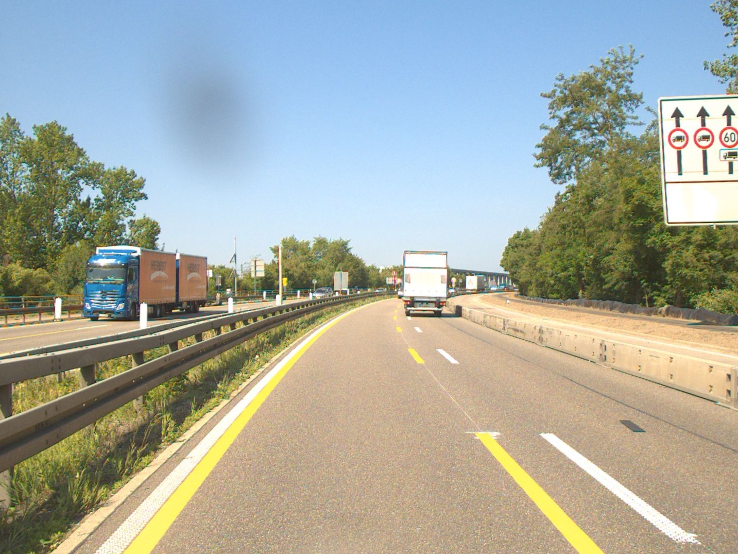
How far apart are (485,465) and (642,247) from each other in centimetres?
4078

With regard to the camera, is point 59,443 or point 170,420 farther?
point 170,420

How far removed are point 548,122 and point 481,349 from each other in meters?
37.6

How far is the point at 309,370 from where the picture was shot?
628 inches

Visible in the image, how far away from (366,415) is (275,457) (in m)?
2.75

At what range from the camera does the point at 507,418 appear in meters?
10.1

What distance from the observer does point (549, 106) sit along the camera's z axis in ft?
178

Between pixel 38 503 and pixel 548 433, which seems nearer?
pixel 38 503

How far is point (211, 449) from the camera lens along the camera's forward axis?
314 inches

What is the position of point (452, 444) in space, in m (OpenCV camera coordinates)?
(0.84, 1.59, 8.30)

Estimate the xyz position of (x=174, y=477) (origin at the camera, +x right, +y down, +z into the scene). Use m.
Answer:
(-1.58, 1.56, 6.74)

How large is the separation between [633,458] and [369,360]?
10.9 m

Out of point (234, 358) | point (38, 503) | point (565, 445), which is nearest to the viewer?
point (38, 503)

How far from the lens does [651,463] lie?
25.1 ft

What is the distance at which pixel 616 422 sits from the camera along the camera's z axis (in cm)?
984

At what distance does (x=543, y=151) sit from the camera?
180 ft

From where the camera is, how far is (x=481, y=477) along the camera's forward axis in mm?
6892

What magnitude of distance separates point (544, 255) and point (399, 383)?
63056 mm

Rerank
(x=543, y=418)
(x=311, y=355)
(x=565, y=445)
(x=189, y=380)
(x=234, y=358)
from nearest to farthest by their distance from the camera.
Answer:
(x=565, y=445)
(x=543, y=418)
(x=189, y=380)
(x=234, y=358)
(x=311, y=355)

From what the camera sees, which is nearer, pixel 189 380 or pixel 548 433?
pixel 548 433

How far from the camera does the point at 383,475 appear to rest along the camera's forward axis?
703 cm

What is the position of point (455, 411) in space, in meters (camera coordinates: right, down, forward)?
(1.10, 1.64, 10.66)

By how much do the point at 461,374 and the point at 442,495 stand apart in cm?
898
